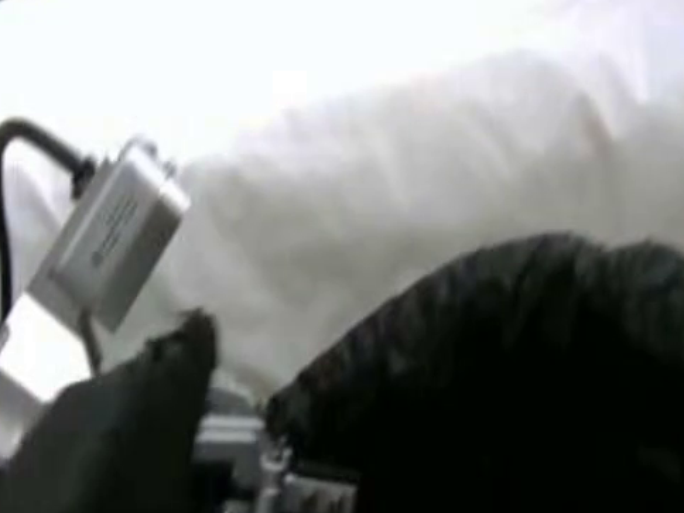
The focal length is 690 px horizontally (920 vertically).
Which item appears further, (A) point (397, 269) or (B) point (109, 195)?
(A) point (397, 269)

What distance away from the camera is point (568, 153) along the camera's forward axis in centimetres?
41.2

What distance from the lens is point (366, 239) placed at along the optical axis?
0.448m

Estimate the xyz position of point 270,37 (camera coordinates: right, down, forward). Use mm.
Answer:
(-52, -124, 550)

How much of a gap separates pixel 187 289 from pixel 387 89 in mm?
164

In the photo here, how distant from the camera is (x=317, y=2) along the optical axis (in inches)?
24.31

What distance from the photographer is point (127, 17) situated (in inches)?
26.37

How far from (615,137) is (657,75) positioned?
0.136 feet

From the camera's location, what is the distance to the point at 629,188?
40.2cm

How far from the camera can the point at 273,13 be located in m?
0.603

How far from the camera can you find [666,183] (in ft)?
1.301

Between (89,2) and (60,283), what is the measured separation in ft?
1.884

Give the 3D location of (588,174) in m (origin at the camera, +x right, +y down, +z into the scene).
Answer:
(0.149, -0.037, 0.409)

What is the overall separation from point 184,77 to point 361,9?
14.8 cm

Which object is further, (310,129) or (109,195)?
(310,129)

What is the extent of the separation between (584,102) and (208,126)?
243 mm

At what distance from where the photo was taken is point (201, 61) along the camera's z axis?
0.531m

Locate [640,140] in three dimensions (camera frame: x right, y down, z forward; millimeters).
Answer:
(178, -52, 400)

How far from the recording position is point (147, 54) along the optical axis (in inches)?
22.46

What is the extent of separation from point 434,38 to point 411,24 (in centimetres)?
4.4
